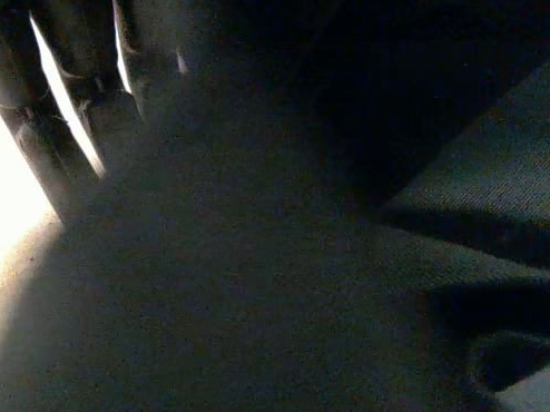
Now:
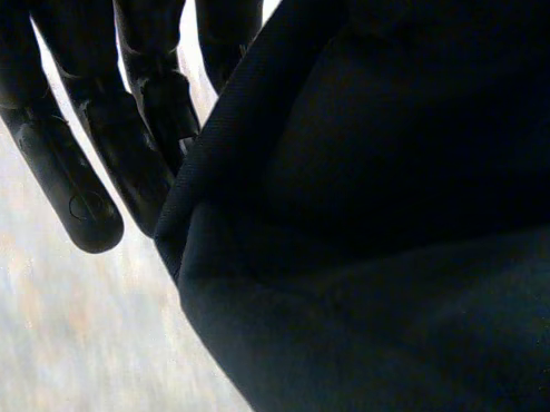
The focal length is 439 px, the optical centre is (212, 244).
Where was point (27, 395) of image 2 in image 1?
out of view
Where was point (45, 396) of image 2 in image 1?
out of view
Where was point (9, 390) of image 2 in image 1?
out of view
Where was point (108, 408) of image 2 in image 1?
out of view
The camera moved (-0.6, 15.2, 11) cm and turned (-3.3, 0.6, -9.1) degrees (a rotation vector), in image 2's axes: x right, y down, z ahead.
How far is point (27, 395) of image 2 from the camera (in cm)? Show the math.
In image 1: out of view, so can't triangulate
Estimated depth ≈ 54.4 cm
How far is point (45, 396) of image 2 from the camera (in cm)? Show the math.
In image 1: out of view, so can't triangulate
Estimated depth ≈ 54.8 cm
